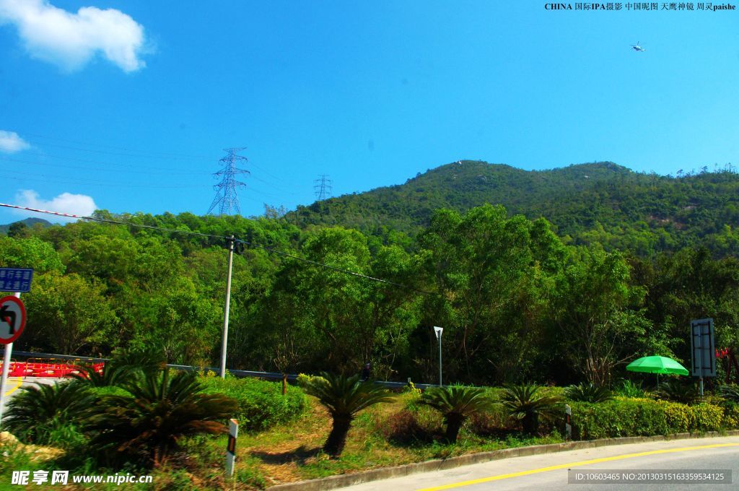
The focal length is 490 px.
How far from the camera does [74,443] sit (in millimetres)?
7523

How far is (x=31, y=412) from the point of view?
8422mm

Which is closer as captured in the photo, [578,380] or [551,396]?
[551,396]

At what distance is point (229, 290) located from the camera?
1867cm

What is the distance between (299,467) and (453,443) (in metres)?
3.76

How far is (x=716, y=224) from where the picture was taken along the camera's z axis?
75812mm

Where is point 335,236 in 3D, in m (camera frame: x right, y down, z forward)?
(-2.01, -0.54, 29.25)

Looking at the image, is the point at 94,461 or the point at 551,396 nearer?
the point at 94,461

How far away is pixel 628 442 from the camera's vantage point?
12703mm

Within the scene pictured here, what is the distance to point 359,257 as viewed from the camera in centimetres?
3005

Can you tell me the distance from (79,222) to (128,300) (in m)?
45.7

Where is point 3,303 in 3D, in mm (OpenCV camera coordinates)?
(-5453, 867, 7297)

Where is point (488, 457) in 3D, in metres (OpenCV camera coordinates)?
(2.41, 4.29, 9.91)

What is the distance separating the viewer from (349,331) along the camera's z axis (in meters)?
29.2

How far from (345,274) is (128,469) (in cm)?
1971

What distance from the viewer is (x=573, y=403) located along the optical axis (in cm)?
1251

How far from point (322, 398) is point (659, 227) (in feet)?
278

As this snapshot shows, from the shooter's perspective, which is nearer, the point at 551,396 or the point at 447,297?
the point at 551,396

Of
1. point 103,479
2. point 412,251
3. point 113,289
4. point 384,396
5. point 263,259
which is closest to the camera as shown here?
point 103,479

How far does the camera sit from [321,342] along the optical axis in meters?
31.5

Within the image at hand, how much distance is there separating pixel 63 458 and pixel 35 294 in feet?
121

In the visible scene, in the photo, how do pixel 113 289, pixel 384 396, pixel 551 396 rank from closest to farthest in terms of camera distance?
pixel 384 396, pixel 551 396, pixel 113 289

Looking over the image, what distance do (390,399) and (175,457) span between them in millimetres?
3997
